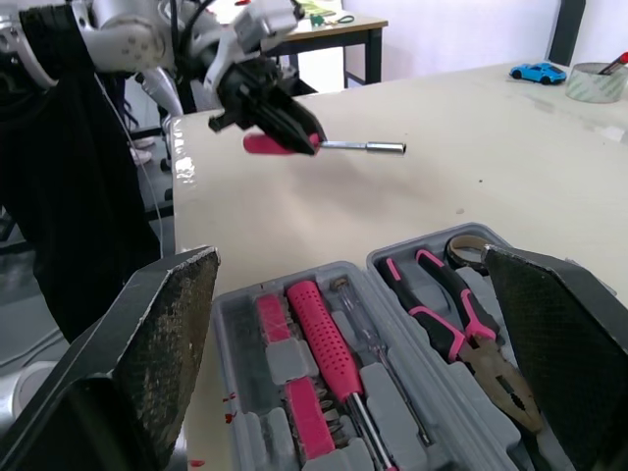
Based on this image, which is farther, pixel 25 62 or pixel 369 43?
pixel 369 43

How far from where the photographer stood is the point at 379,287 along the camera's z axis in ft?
0.947

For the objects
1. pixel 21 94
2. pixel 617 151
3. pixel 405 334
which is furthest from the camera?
pixel 617 151

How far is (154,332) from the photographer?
0.064 metres

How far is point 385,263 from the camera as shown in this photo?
309mm

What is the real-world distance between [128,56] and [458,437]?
0.389 m

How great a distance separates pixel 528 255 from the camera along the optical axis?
0.281 feet

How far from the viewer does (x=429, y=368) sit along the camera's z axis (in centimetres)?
23.0

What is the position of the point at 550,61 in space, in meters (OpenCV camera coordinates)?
(0.515, -0.379, 0.815)

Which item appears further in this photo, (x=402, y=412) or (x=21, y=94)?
(x=21, y=94)

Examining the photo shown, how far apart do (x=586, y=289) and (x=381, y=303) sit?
0.688 feet

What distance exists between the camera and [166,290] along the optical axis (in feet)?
0.229

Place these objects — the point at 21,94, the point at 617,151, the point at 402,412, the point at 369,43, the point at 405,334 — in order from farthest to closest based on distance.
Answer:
the point at 369,43
the point at 617,151
the point at 21,94
the point at 405,334
the point at 402,412

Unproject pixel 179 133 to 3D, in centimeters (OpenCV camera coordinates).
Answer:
(-21.6, -16.6, 61.8)

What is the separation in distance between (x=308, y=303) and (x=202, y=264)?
198 mm

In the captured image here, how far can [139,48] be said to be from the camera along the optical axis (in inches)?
13.33

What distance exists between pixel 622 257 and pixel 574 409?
33.2cm

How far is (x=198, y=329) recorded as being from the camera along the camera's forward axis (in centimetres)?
8.4

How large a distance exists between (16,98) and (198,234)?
20.5cm

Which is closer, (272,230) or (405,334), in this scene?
(405,334)

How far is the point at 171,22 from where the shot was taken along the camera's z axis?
33.5 cm

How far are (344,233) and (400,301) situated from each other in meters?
0.111

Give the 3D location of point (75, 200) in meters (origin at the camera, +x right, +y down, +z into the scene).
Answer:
(-0.522, -0.079, 0.837)
